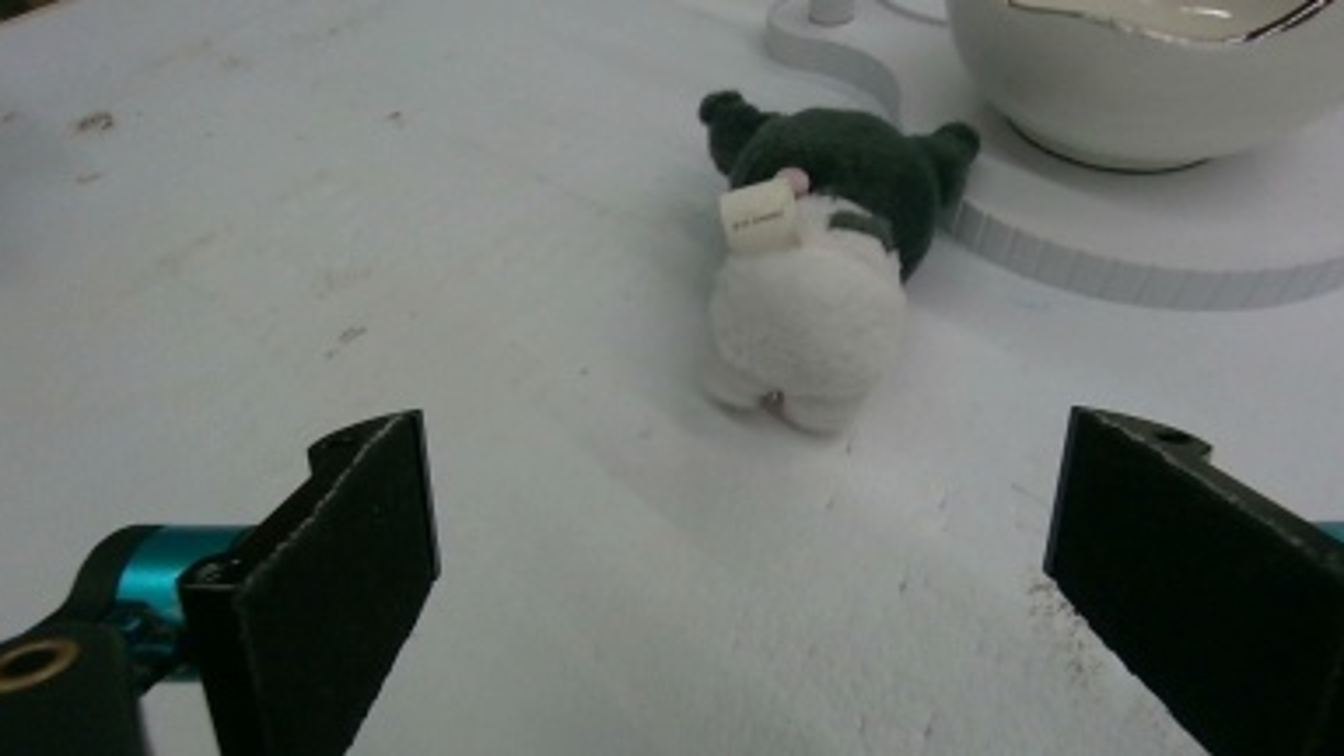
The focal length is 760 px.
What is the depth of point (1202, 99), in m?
0.21
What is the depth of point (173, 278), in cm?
28.0
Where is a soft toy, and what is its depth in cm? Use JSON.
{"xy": [806, 306], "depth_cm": 17.6}
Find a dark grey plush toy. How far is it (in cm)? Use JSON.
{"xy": [876, 166], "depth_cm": 20.5}
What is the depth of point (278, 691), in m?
0.07
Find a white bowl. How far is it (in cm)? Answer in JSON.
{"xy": [1142, 85], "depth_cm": 21.1}
